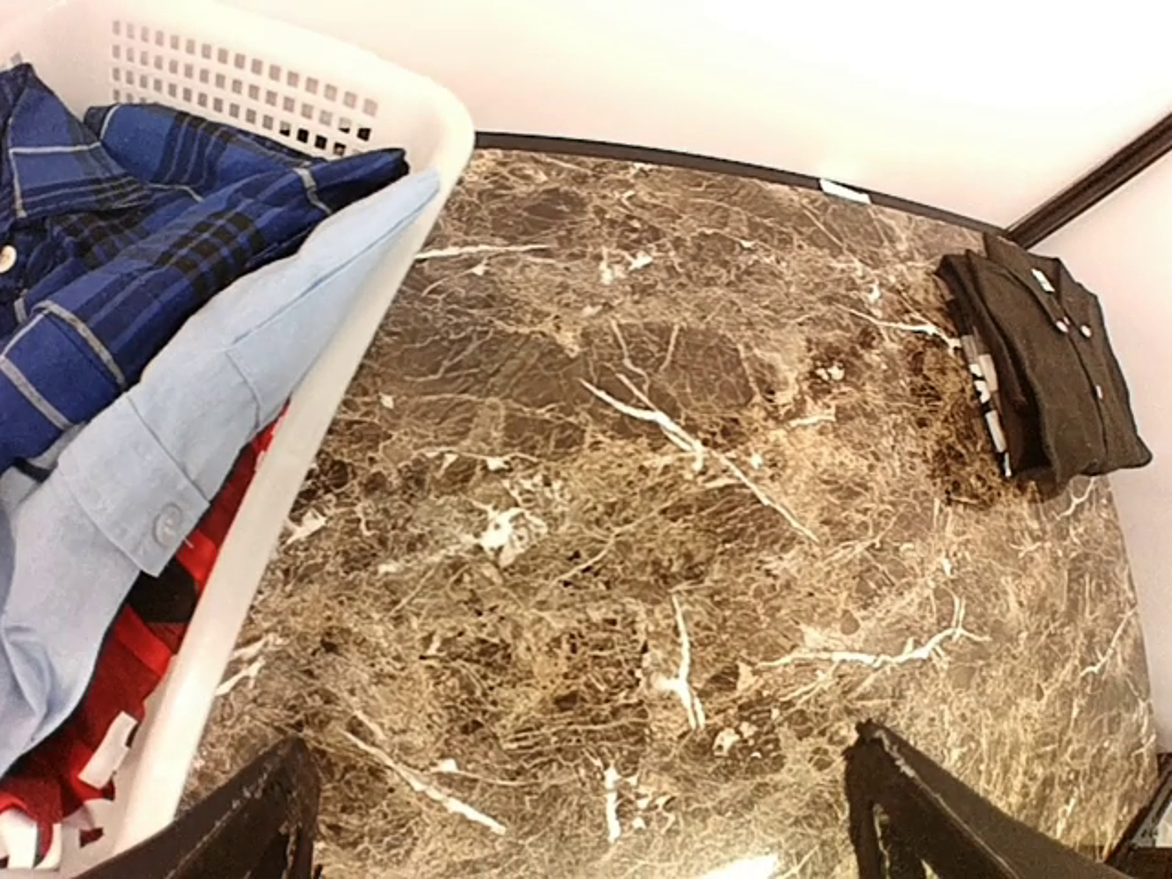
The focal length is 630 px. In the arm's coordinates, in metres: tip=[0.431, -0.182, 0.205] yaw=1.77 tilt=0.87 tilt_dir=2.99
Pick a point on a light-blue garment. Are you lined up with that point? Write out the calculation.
Light-blue garment: at (140, 471)
Going straight down, the gripper lands at: (427, 715)
Offset right in the picture ≈ -0.100 m
Offset up in the picture ≈ 0.064 m
Picture right, in the arm's axes = (cos(yaw), sin(yaw)) = (cos(1.77), sin(1.77)) = (-0.198, 0.980)
Picture up, in the arm's axes = (-sin(yaw), cos(yaw)) = (-0.980, -0.198)
Move = offset right · picture right + offset up · picture up = -0.100 · (-0.198, 0.980) + 0.064 · (-0.980, -0.198) = (-0.043, -0.111) m
New position = tip + move = (0.431, -0.182) + (-0.043, -0.111) = (0.388, -0.293) m
Distance to move = √((-0.043)² + (-0.111)²) = 0.119 m
Lined up (within 0.02 m)? 0.119 ≥ 0.02, so no
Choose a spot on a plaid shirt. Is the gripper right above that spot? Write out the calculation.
Plaid shirt: at (140, 209)
Going straight down, the gripper lands at: (427, 715)
Offset right in the picture ≈ -0.155 m
Offset up in the picture ≈ 0.193 m
Picture right, in the arm's axes = (cos(yaw), sin(yaw)) = (cos(1.77), sin(1.77)) = (-0.198, 0.980)
Picture up, in the arm's axes = (-sin(yaw), cos(yaw)) = (-0.980, -0.198)
Move = offset right · picture right + offset up · picture up = -0.155 · (-0.198, 0.980) + 0.193 · (-0.980, -0.198) = (-0.158, -0.190) m
New position = tip + move = (0.431, -0.182) + (-0.158, -0.190) = (0.273, -0.372) m
Distance to move = √((-0.158)² + (-0.190)²) = 0.247 m
Lined up (within 0.02 m)? 0.247 ≥ 0.02, so no
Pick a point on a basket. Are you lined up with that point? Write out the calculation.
Basket: at (229, 65)
Going straight down, the gripper lands at: (427, 715)
Offset right in the picture ≈ -0.134 m
Offset up in the picture ≈ 0.268 m
Picture right, in the arm's axes = (cos(yaw), sin(yaw)) = (cos(1.77), sin(1.77)) = (-0.198, 0.980)
Picture up, in the arm's axes = (-sin(yaw), cos(yaw)) = (-0.980, -0.198)
Move = offset right · picture right + offset up · picture up = -0.134 · (-0.198, 0.980) + 0.268 · (-0.980, -0.198) = (-0.236, -0.184) m
New position = tip + move = (0.431, -0.182) + (-0.236, -0.184) = (0.195, -0.366) m
Distance to move = √((-0.236)² + (-0.184)²) = 0.299 m
Lined up (within 0.02 m)? 0.299 ≥ 0.02, so no
